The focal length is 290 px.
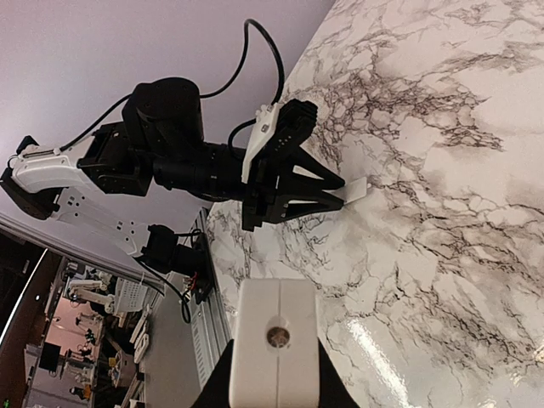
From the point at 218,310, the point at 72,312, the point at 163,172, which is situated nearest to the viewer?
the point at 163,172

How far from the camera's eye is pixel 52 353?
2.437 meters

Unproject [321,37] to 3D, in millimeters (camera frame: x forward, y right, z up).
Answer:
(569, 124, 361)

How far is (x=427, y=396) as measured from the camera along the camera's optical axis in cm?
15.5

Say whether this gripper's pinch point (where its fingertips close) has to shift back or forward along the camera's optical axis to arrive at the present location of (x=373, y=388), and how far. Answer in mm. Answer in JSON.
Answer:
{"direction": "forward", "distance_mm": 102}

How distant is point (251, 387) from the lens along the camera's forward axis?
0.055 meters

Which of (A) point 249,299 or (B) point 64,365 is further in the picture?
(B) point 64,365

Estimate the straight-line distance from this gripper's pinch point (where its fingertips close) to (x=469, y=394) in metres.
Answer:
0.157

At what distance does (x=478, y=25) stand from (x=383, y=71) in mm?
145

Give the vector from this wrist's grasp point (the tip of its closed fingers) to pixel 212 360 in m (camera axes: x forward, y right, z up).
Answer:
(0.338, -0.090, -0.211)

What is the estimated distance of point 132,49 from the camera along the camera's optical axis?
1.905 feet

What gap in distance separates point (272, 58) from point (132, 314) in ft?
4.258

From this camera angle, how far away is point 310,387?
5.6 centimetres

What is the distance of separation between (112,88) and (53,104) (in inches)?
6.52

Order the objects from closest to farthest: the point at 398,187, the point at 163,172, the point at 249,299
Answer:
the point at 249,299 → the point at 398,187 → the point at 163,172

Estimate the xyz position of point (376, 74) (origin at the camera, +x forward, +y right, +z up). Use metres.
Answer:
(0.357, 0.153, 0.175)

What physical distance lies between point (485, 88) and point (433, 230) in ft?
0.468

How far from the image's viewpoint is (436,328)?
0.580ft

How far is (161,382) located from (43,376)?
3.194 metres

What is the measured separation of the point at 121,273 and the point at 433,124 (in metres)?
0.892

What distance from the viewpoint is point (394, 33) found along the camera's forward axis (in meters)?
0.349

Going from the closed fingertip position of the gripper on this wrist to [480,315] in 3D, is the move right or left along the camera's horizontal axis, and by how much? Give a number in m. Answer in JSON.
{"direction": "right", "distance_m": 0.144}

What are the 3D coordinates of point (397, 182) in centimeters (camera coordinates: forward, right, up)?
(26.7, 12.9, 1.9)

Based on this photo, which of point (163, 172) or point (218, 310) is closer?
point (163, 172)

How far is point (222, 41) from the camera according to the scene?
2.071 ft

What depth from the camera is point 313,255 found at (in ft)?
1.099

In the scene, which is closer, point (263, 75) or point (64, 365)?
point (263, 75)
